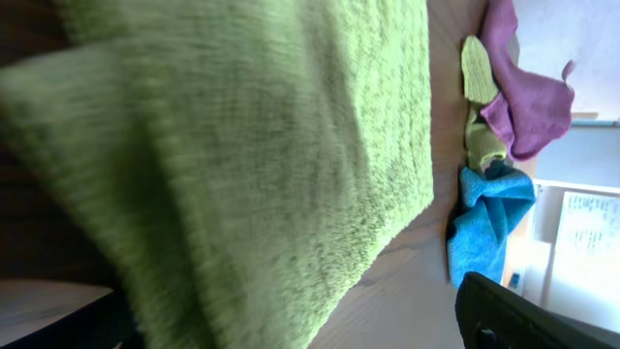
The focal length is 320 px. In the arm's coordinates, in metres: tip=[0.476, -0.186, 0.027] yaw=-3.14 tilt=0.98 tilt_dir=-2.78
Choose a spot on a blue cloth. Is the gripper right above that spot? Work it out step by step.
Blue cloth: pixel (498, 195)
Where the gripper would land: (231, 256)
Gap right in the picture ≈ 0.398 m
Gap up in the picture ≈ -0.040 m, after correcting for the viewing angle (in raw pixels, the point is above the landing spot)
Picture right, in the arm's axes = (cos(yaw), sin(yaw)) = (cos(-3.14), sin(-3.14)) = (-1.000, -0.002)
Picture up, in the arm's axes = (-sin(yaw), cos(yaw)) = (0.002, -1.000)
Move = gap right × picture right + gap up × picture up = 0.398 × (-1.000, -0.002) + (-0.040) × (0.002, -1.000) = (-0.398, 0.039) m
Target = tip + move = (0.476, -0.186) + (-0.398, 0.039) = (0.078, -0.147) m
Distance to move = √((-0.398)² + 0.039²) = 0.400 m
Lined up (within 0.02 m)? 0.400 ≥ 0.02, so no
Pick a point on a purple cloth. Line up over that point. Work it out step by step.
Purple cloth: pixel (526, 115)
Where the gripper would land: (231, 256)
Gap right in the picture ≈ 0.363 m
Gap up in the picture ≈ 0.062 m
Picture right, in the arm's axes = (cos(yaw), sin(yaw)) = (cos(-3.14), sin(-3.14)) = (-1.000, -0.002)
Picture up, in the arm's axes = (-sin(yaw), cos(yaw)) = (0.002, -1.000)
Move = gap right × picture right + gap up × picture up = 0.363 × (-1.000, -0.002) + 0.062 × (0.002, -1.000) = (-0.363, -0.063) m
Target = tip + move = (0.476, -0.186) + (-0.363, -0.063) = (0.113, -0.249) m
Distance to move = √((-0.363)² + (-0.063)²) = 0.368 m
Lined up to begin with (within 0.02 m)? 0.368 ≥ 0.02, so no
